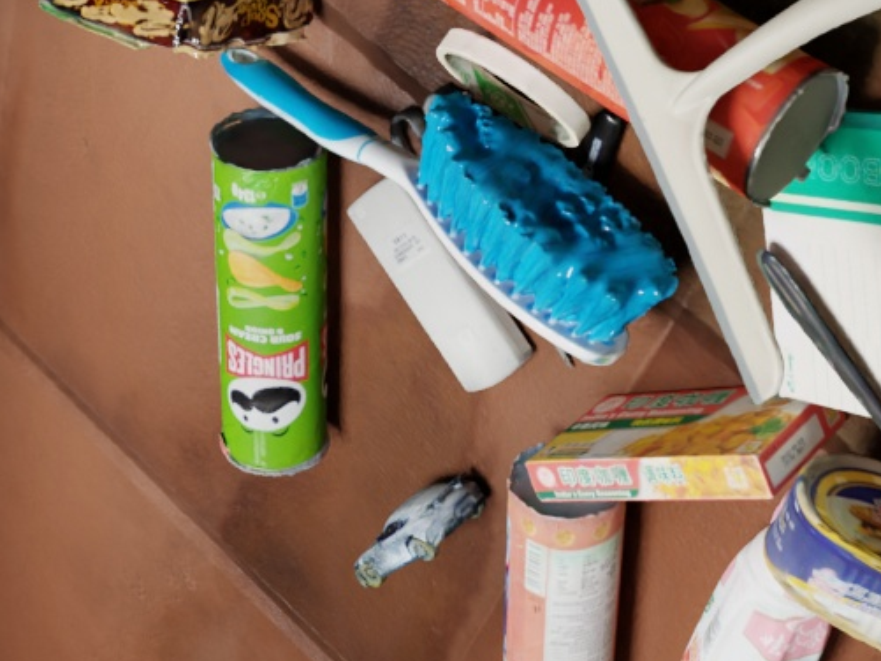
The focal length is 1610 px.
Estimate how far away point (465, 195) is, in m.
0.832
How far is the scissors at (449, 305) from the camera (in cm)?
90.9
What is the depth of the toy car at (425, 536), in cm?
102.7
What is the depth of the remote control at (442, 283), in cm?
94.0
